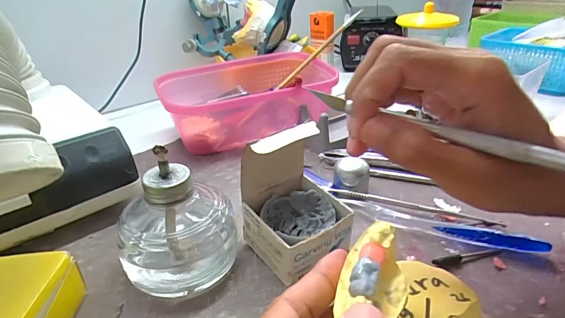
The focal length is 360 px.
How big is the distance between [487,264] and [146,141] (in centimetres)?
39.0

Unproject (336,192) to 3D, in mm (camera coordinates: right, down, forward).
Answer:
(45, 28, 301)

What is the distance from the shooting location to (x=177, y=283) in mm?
225

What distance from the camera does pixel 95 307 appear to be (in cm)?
22.0

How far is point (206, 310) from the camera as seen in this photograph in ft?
0.705

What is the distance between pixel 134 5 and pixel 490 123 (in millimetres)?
492

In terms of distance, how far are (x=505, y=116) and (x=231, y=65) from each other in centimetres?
34.0

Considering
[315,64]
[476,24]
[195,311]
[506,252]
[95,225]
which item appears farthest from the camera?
[476,24]

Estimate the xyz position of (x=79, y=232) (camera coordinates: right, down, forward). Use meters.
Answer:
(-0.158, 0.057, 0.283)

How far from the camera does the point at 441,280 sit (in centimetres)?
18.7

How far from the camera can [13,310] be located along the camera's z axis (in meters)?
0.179

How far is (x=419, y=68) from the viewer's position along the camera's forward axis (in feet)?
0.540

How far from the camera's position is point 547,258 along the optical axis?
0.240 m

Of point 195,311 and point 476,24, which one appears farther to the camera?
point 476,24

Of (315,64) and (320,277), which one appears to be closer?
(320,277)

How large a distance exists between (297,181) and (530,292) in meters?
0.159

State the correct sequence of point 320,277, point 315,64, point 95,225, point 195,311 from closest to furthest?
point 320,277 → point 195,311 → point 95,225 → point 315,64

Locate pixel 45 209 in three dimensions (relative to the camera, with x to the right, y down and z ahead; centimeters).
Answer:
(-16.7, 3.6, 25.5)

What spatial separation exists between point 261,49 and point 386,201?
299mm

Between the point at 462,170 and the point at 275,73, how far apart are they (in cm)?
34.6

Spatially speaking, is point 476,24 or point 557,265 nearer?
point 557,265

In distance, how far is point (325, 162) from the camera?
1.182 feet

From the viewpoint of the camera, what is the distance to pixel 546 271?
0.232 metres
